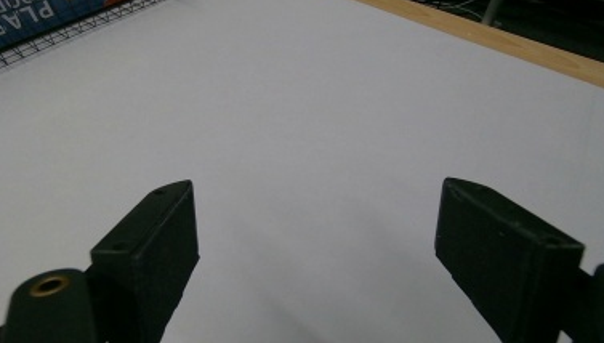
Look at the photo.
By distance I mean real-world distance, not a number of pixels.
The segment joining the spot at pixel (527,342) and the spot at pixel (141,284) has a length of 3.0 in.
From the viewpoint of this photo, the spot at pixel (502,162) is 8.6 in away.
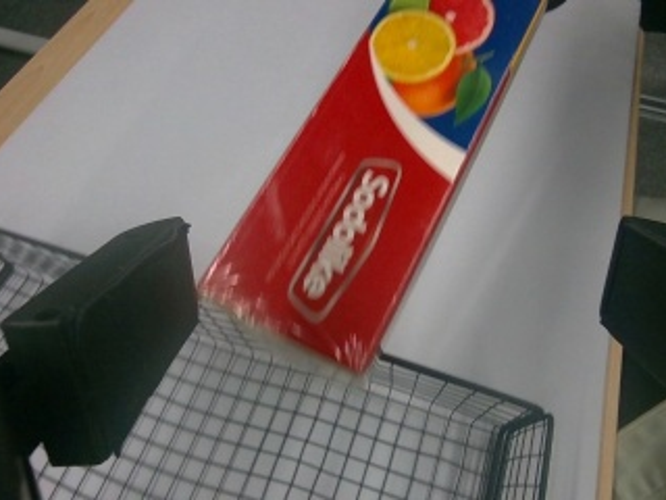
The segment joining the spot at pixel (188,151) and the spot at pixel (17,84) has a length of 8.9 in.
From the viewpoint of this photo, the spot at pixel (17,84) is 18.6 in away.
